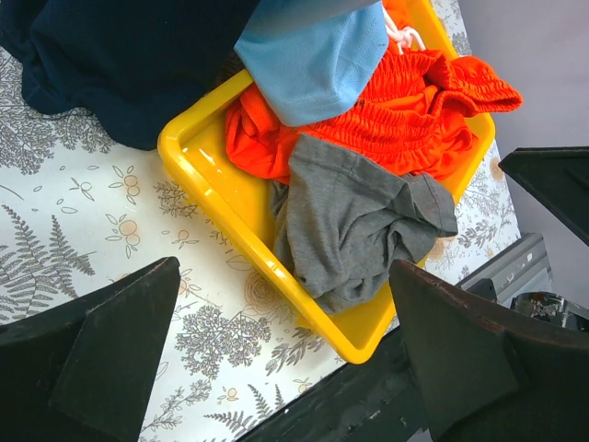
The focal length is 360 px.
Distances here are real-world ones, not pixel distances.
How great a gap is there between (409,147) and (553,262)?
0.459 meters

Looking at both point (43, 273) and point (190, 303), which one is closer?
point (43, 273)

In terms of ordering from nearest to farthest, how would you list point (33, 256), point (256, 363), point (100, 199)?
1. point (33, 256)
2. point (100, 199)
3. point (256, 363)

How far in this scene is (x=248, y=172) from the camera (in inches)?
12.59

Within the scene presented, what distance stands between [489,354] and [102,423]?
0.309 ft

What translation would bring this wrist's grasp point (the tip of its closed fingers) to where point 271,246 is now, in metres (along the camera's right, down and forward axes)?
(-0.014, 0.002, 0.187)

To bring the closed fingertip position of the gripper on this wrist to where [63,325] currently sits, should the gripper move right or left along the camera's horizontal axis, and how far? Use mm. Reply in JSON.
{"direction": "left", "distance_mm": 49}

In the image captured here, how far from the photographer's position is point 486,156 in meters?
0.573

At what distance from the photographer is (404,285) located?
0.136m

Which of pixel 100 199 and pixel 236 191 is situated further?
pixel 236 191

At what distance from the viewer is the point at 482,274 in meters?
0.530

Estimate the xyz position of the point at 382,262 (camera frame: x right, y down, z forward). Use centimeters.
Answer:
(8.8, 3.6, 33.5)

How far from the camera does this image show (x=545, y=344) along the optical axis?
0.209ft

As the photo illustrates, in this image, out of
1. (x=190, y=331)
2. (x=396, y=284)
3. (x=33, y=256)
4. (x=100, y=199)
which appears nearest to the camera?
(x=396, y=284)

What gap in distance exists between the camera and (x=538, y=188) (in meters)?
0.228

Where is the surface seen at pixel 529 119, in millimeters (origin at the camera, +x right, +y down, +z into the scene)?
(396, -172, 582)

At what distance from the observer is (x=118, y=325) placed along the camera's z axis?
98 millimetres

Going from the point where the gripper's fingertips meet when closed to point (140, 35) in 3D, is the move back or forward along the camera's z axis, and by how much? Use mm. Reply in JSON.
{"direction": "forward", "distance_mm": 33}

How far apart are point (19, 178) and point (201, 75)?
14.5cm

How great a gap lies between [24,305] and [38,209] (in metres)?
0.064

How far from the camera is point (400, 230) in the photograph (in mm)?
331

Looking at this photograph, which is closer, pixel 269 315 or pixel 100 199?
pixel 100 199

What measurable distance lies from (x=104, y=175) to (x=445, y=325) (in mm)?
257

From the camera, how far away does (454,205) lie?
1.229 feet

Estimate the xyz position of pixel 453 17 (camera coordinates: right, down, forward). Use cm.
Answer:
(26.3, -32.8, 56.4)

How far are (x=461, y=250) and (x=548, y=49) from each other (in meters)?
0.337

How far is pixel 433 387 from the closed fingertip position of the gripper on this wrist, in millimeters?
69
